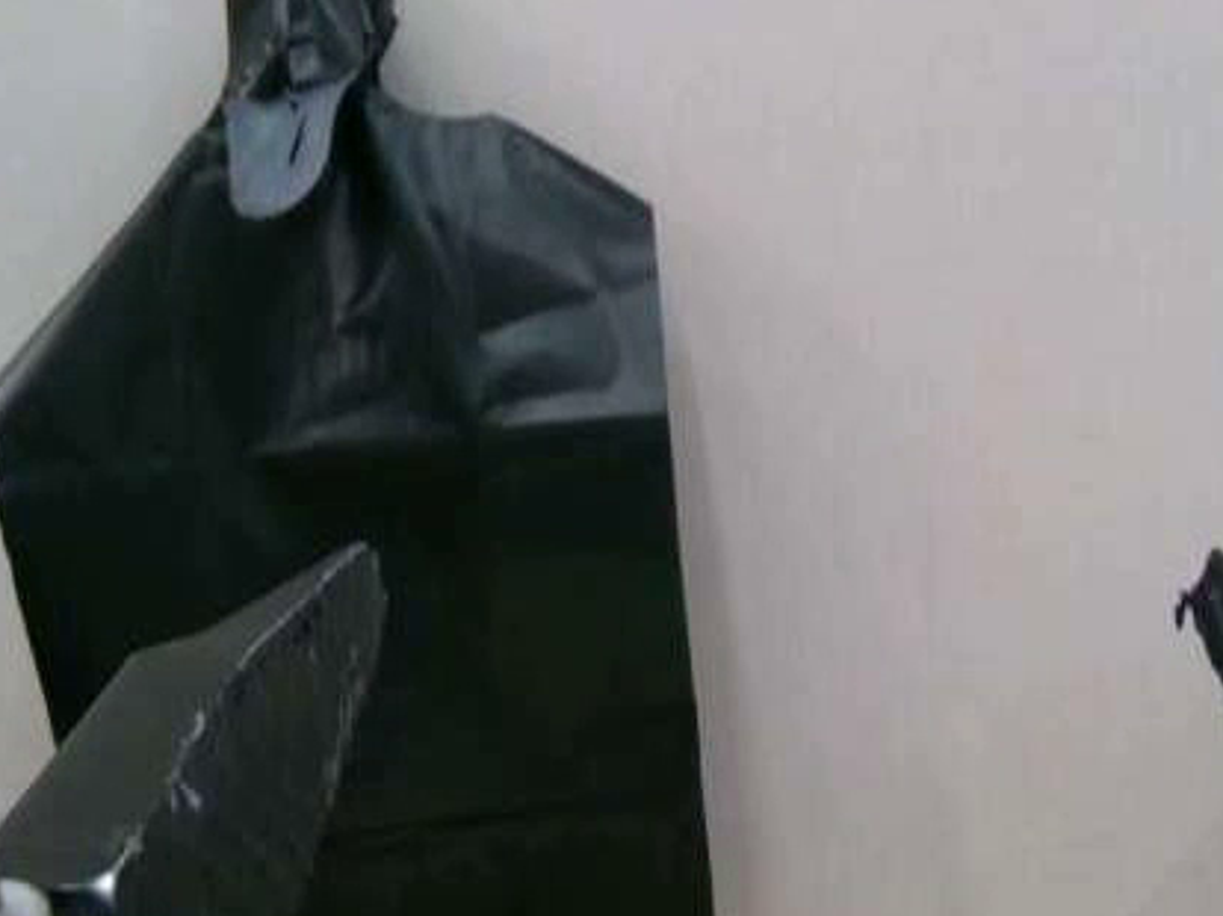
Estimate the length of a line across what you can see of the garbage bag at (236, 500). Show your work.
Real size ≈ 30.1 cm
Endpoints: (1, 521), (669, 462)
Size in pixels = √((669 − 1)² + (521 − 462)²) = 671 px
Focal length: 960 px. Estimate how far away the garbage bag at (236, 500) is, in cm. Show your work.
Distance = focal length × real size / size in pixels = 960 × 30.1 / 671 = 43.1 cm
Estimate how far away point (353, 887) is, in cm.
50.6
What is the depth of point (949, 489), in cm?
47.6
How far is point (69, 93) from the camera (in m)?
0.456
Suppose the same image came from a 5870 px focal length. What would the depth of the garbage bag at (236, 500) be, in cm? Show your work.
Distance = focal length × real size / size in pixels = 5870 × 30.1 / 671 = 263.3 cm
